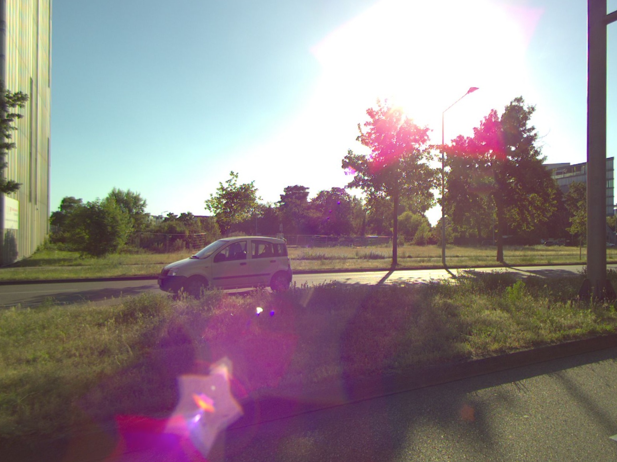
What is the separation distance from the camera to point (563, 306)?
6.69 metres

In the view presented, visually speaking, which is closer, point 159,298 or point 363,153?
point 159,298

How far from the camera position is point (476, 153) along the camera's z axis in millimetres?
30291

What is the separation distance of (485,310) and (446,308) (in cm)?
69

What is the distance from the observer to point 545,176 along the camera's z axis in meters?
25.7

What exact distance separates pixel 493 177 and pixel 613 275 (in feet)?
51.3

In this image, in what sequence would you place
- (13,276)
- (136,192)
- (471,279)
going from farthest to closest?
(136,192)
(13,276)
(471,279)

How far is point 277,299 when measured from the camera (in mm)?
6654

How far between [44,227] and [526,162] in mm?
38305

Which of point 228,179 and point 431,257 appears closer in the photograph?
point 228,179

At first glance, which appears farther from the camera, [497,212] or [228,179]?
[497,212]

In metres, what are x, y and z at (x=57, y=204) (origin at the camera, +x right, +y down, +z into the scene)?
(-28.19, -2.86, 44.77)

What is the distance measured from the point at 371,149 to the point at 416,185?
337 cm

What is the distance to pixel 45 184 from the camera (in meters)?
35.1

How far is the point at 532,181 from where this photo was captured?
25481 millimetres

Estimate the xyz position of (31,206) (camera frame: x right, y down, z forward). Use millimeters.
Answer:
(-19796, -1669, 28525)

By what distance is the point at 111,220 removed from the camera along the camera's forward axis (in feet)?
88.6

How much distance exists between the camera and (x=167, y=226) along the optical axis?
144ft

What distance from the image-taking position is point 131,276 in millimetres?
15589

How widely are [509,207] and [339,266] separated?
16.9 meters

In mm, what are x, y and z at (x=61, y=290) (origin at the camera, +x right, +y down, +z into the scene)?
(-7094, 1636, 11450)

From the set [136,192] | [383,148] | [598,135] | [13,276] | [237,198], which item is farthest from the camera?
[136,192]

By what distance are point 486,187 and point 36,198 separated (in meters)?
33.4
